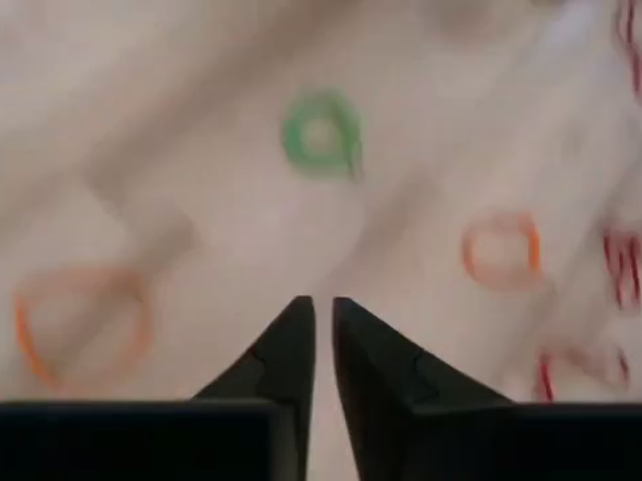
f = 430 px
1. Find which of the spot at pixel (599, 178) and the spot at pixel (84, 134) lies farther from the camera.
My answer is the spot at pixel (599, 178).
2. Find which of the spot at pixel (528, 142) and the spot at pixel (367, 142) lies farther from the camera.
My answer is the spot at pixel (528, 142).
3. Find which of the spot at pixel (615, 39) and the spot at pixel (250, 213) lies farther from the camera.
My answer is the spot at pixel (615, 39).
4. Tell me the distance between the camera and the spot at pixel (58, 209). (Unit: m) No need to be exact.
The spot at pixel (58, 209) sits about 0.21 m away.
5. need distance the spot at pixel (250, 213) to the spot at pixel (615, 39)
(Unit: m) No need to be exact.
Close to 0.39 m.
